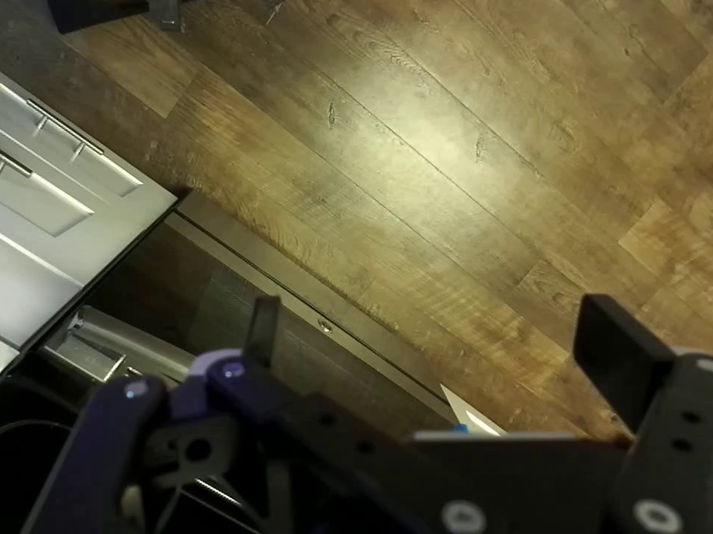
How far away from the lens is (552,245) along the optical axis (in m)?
1.496

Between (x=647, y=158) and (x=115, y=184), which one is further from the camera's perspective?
(x=647, y=158)

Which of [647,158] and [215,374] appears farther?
[647,158]

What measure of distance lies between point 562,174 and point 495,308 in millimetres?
397

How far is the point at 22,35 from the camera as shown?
3.884 feet

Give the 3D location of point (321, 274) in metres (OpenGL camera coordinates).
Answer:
(-0.095, -0.021, -1.445)

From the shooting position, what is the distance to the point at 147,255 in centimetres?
82.7

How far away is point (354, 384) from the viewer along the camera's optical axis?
1.058 m

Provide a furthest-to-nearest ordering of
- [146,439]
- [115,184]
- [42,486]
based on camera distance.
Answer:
[115,184] → [42,486] → [146,439]

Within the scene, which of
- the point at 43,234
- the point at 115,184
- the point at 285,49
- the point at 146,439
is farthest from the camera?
the point at 285,49

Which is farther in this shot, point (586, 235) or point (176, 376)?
point (586, 235)

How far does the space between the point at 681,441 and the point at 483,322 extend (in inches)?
58.79

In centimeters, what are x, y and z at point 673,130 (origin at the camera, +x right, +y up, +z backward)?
(81.0, 35.2, -143.5)

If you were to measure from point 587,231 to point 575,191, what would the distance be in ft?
0.386

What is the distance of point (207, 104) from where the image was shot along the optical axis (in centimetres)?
127.6

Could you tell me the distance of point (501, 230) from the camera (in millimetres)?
1468

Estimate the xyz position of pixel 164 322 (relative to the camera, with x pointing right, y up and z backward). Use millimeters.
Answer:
(-247, -71, -690)

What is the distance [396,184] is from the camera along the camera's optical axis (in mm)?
1397

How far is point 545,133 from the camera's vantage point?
1402mm

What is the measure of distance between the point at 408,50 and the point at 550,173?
1.593 feet

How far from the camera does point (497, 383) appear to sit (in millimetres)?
1609

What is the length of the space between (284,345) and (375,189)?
55.6cm

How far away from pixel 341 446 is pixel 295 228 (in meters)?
1.329
